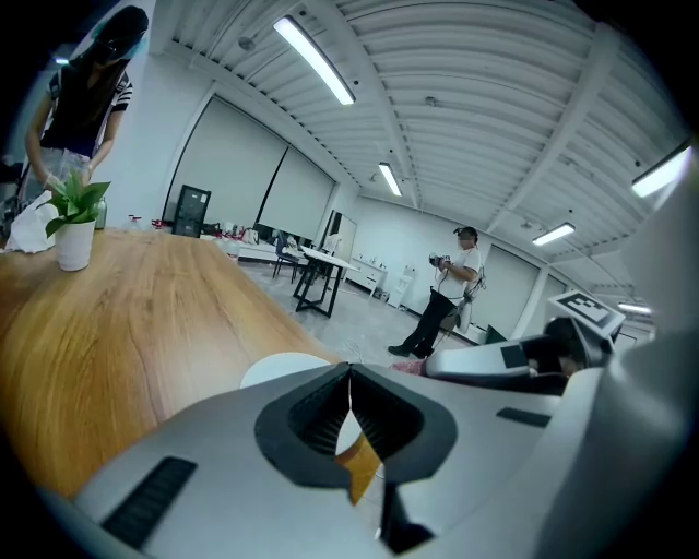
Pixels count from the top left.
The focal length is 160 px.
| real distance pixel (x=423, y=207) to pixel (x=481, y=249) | 6.3 feet. |
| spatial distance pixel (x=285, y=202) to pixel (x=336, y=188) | 5.5 feet. |
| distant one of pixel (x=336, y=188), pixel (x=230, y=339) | Pixel (x=336, y=188). |
